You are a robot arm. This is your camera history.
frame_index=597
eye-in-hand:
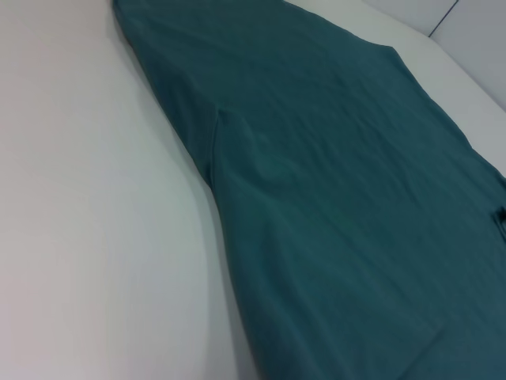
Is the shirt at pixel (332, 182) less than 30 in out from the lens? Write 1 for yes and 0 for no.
1
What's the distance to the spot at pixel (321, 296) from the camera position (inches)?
11.2 in
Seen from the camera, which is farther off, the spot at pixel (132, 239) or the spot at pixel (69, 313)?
the spot at pixel (132, 239)
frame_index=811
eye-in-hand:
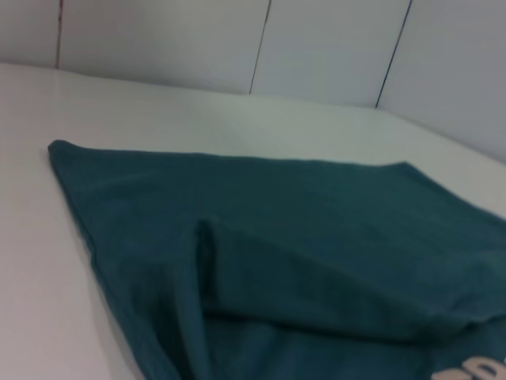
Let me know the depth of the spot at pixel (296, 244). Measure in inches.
17.6 in
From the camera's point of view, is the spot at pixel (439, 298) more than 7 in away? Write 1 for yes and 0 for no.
1
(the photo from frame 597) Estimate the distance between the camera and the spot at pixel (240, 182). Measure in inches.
12.6 in
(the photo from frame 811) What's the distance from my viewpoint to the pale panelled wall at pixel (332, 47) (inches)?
44.0 in
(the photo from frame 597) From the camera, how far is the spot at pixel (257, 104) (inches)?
17.1 in
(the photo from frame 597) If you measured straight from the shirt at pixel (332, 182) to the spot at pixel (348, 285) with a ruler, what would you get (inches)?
4.5 in
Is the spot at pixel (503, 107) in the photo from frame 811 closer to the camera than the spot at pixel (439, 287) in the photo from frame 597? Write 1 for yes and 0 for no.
0
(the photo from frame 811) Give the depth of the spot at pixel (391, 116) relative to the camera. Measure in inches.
47.1 in
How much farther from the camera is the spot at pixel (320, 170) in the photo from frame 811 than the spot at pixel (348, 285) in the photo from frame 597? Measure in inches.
14.2 in
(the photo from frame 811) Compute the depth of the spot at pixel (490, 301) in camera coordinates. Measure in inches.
16.7 in
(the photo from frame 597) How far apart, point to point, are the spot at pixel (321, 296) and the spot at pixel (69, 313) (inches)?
5.6 in
